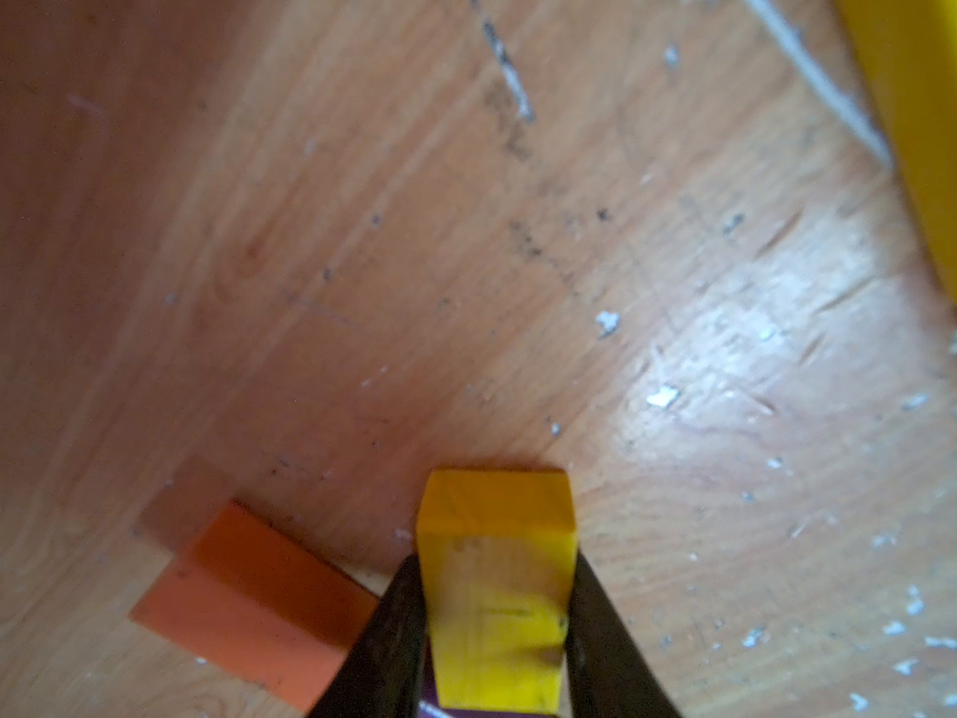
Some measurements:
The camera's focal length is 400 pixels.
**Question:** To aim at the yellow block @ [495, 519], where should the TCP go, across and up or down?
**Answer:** The offset is 0.0 centimetres to the right and 3.0 centimetres up.

